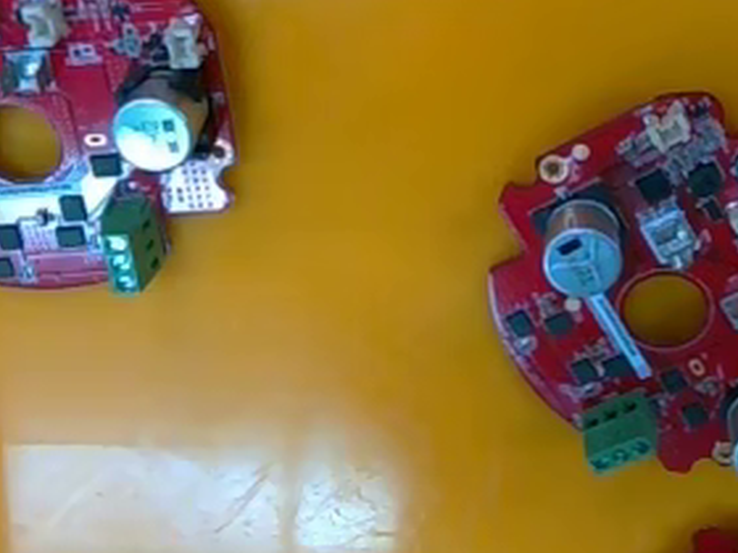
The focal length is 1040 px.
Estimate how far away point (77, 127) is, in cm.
21.4
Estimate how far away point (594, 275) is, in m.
0.21
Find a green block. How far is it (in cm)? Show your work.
Location: (615, 433)
Edge pixels: (584, 443), (654, 420)
Apparent span = sqrt((654 - 584)**2 + (443 - 420)**2) = 74 px
Actual span ~ 1.7 cm
Distance = focal length * actual span / apparent span = 1040 * 1.7 / 74 = 23.9 cm
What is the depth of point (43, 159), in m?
0.22
